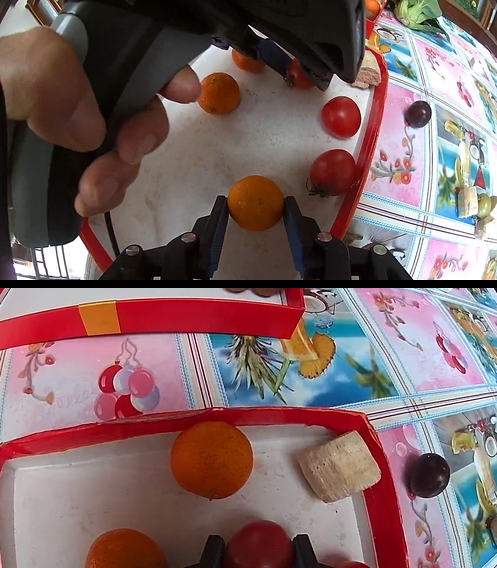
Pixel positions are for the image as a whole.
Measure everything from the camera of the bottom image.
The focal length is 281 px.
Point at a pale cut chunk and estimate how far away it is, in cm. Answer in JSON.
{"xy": [340, 468], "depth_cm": 12.0}
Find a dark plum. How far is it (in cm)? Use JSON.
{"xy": [429, 474], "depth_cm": 14.8}
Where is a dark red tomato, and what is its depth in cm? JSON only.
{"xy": [259, 559], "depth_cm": 10.3}
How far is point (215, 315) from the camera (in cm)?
15.2
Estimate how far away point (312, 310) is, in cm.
19.3
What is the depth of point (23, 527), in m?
0.109
